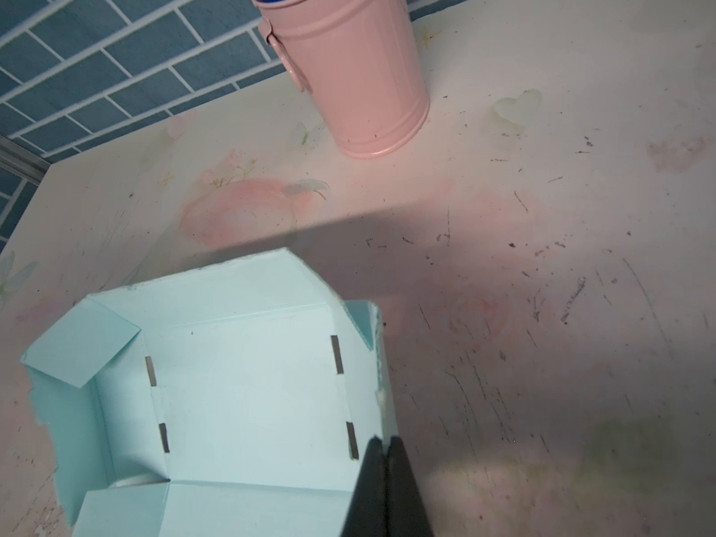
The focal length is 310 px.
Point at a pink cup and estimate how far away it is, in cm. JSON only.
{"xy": [343, 42], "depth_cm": 18.9}
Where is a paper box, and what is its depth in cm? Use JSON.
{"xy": [213, 398], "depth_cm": 18.6}
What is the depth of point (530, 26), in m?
0.263
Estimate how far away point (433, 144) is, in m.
0.250
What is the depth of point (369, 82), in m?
0.212
